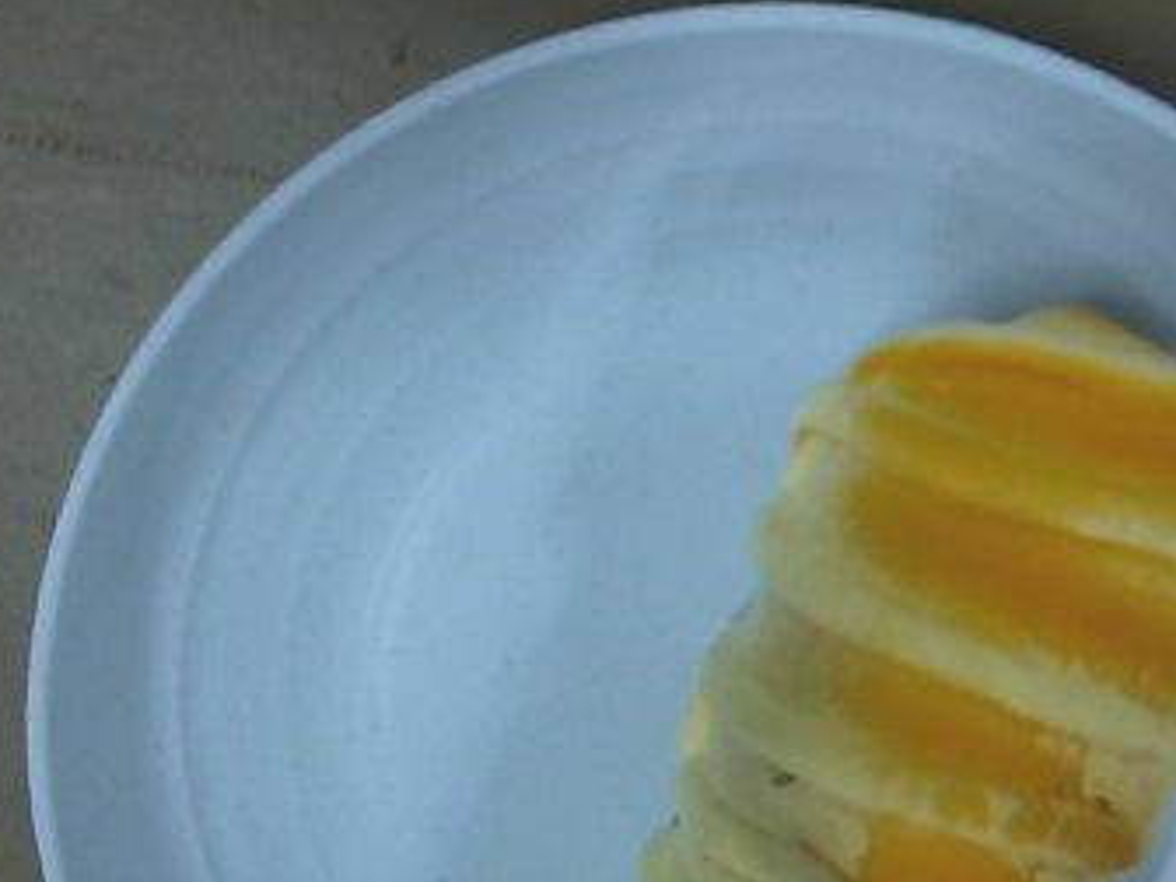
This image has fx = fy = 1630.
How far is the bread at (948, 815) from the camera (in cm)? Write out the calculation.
Actual size ≈ 5.6 cm
Opposite edges: (686, 718), (1112, 877)
Size in the image = √((1112 − 686)² + (877 − 718)²) = 455 px
Distance from the camera = focal length × actual size / size in the image = 1630 × 5.6 / 455 = 20.1 cm
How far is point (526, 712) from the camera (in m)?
0.237
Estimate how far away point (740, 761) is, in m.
0.197
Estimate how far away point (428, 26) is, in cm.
22.7
